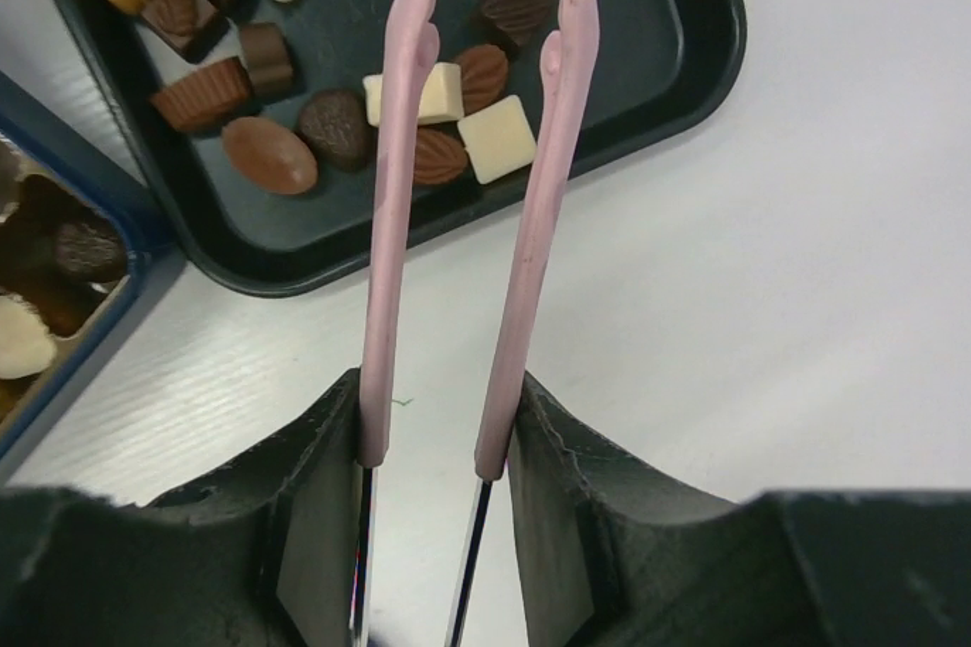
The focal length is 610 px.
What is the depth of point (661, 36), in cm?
26.4
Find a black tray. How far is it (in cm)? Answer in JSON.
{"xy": [272, 244], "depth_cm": 25.5}
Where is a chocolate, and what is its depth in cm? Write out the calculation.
Position in the image: (331, 123)
Edges: (316, 153), (363, 106)
Span in the image = sqrt((363 - 316)**2 + (153 - 106)**2) = 66 px
Physical span ~ 2.6 cm
Distance = focal length * physical span / span in the image = 610 * 2.6 / 66 = 24.0 cm
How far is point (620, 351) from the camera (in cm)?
28.8
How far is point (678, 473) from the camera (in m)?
0.306
